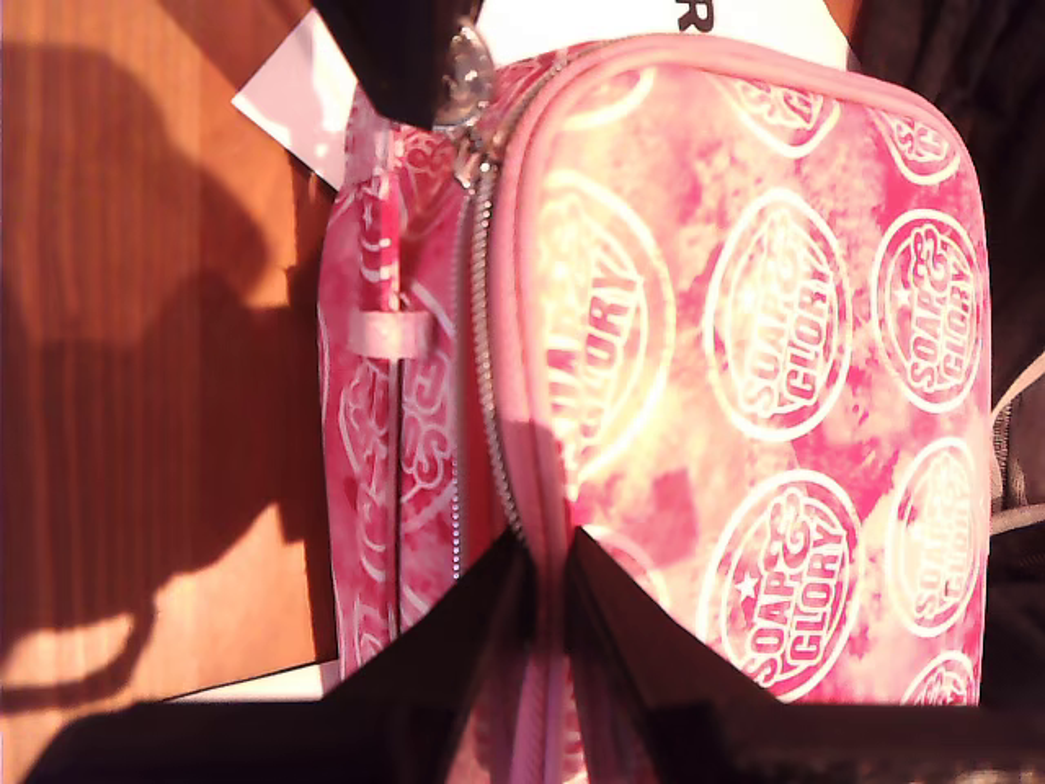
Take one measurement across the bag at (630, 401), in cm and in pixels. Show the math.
Actual size ~ 18.9 cm
Edges: (321, 405), (987, 397)
Size in pixels = sqrt((987 - 321)**2 + (405 - 397)**2) = 666 px
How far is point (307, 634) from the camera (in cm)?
21.9
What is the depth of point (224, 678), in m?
0.208
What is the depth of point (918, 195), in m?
0.195
